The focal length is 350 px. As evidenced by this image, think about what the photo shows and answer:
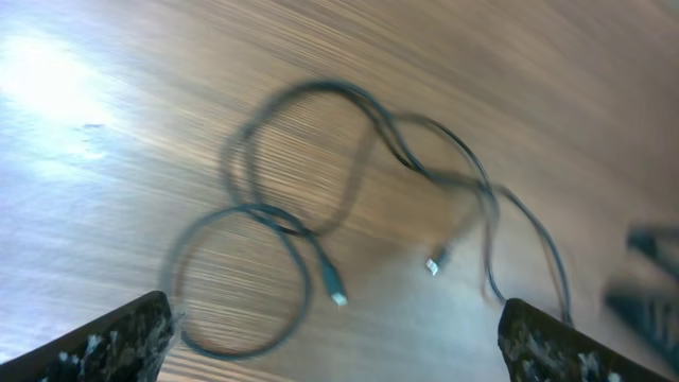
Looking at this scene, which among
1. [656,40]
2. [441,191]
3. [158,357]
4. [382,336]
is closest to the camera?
[158,357]

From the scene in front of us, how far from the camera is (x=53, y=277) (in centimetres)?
20.9

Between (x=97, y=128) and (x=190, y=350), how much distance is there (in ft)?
0.52

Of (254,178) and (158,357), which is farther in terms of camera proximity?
(254,178)

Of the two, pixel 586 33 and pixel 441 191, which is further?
pixel 586 33

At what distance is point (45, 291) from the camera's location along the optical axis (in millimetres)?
208

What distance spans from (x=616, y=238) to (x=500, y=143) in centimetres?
18.6

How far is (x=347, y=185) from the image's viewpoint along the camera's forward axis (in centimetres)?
27.5

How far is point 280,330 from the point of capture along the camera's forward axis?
25.2 cm

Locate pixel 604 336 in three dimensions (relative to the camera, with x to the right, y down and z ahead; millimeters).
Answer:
(279, 153, 360)

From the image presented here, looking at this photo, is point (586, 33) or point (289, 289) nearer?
point (289, 289)

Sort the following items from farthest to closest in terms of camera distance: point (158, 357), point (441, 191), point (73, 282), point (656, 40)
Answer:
point (656, 40) > point (441, 191) > point (73, 282) > point (158, 357)

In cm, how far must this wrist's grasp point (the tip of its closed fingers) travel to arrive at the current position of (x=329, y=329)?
18.4

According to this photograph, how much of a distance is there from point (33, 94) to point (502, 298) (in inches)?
15.43

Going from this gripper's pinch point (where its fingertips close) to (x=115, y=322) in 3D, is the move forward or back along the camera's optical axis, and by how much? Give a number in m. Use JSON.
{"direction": "back", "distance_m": 0.023}

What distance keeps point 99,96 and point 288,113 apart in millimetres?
124

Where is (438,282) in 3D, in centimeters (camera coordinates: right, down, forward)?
(8.5, 7.9, 29.8)

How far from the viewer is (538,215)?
1.112ft

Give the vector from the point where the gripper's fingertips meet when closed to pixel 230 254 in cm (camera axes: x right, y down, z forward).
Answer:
(-7.7, 1.0, 14.8)

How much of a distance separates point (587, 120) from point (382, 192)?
0.26 meters

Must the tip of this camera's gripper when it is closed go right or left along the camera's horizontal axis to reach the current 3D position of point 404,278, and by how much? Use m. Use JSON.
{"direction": "right", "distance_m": 0.055}

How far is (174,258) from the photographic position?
0.760ft

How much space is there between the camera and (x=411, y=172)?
29.4cm

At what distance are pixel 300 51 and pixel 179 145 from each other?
0.12 metres

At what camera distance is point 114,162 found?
0.22 meters

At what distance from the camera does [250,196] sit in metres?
0.25

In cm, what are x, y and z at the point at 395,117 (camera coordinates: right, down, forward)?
(4.7, -6.3, 29.2)
